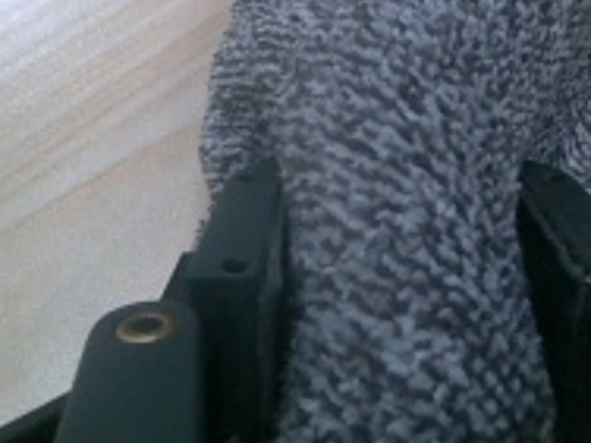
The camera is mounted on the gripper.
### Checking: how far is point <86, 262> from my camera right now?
approx. 12 cm

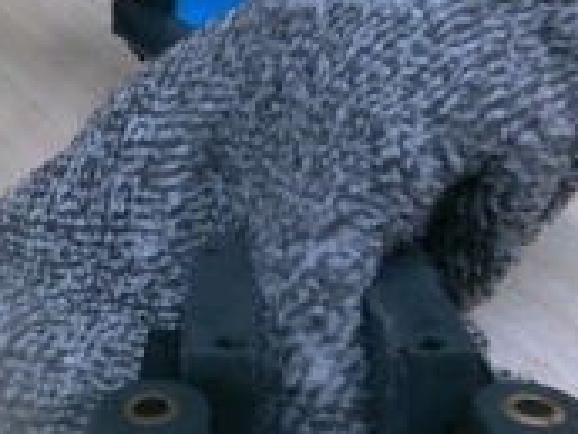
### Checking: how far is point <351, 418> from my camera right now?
approx. 7 cm

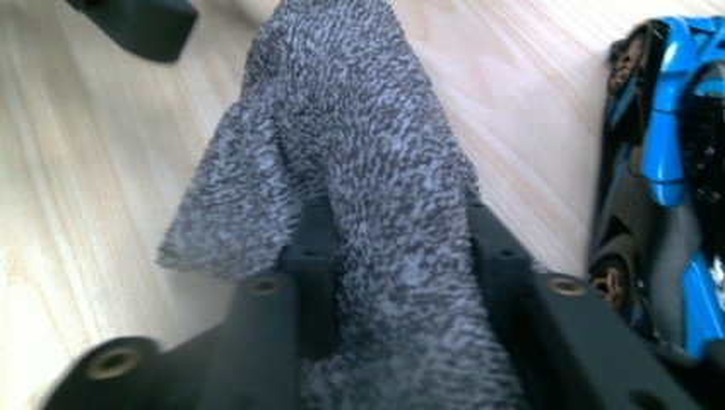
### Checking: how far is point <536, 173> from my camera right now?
approx. 13 cm

